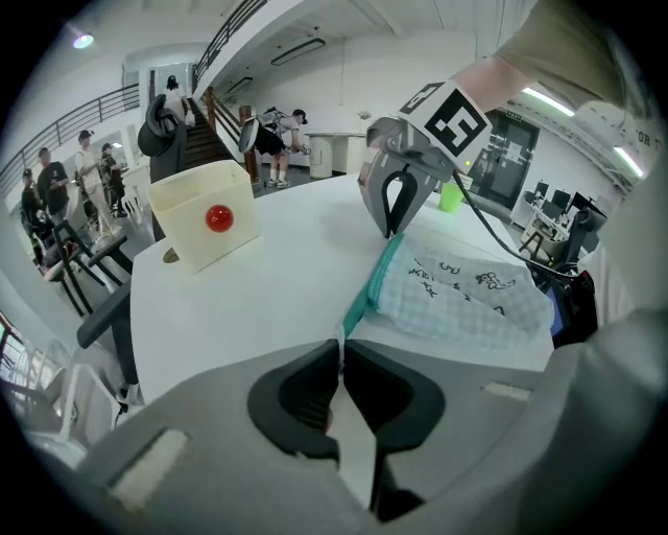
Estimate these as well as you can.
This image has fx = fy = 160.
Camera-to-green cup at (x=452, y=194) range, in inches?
Roughly 13 inches.
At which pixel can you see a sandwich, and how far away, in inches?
There isn't a sandwich in this view.
